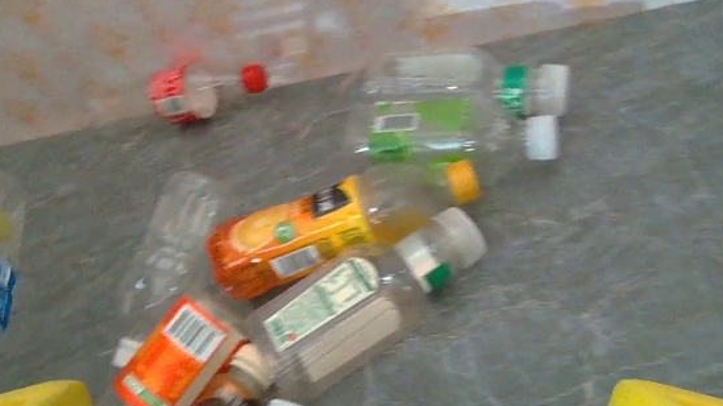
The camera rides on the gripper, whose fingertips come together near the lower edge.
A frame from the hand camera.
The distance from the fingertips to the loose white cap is 317 mm.
